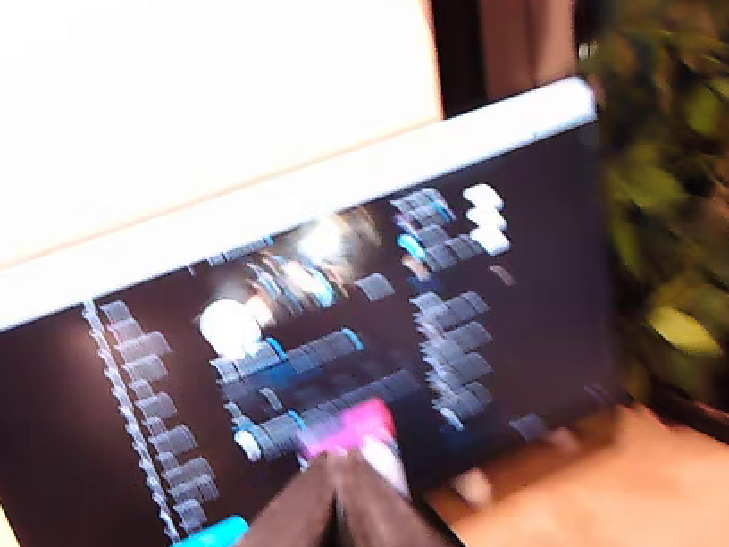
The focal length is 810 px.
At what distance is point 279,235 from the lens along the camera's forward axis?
606 mm

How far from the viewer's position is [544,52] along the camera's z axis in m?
0.707

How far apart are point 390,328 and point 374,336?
0.016 meters

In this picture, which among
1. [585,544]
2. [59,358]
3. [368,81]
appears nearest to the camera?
[59,358]

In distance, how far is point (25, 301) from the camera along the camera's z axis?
0.540m

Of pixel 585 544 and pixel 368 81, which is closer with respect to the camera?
pixel 368 81

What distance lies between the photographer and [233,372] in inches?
24.35

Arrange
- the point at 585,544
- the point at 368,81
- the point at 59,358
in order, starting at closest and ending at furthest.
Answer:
the point at 59,358 → the point at 368,81 → the point at 585,544

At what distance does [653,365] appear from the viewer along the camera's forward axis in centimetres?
89.4

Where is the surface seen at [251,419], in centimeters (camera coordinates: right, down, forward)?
(-9.0, 11.6, 63.6)

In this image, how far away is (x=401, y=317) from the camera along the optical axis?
672 mm

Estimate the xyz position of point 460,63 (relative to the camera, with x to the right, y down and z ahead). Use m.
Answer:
(0.077, -0.170, 0.669)

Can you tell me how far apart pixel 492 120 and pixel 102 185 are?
0.308 meters

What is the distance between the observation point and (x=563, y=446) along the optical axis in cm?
92.5

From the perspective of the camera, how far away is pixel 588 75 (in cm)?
70.4

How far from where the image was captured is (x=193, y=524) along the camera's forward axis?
0.638 meters

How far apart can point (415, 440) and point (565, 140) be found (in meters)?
0.288

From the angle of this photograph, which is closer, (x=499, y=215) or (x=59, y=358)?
(x=59, y=358)

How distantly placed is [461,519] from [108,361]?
1.449 ft

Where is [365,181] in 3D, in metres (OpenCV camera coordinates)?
(0.000, -0.071, 0.625)

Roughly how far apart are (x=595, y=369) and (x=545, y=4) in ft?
1.094

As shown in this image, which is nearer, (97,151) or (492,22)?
(97,151)

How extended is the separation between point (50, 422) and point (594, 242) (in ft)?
1.581
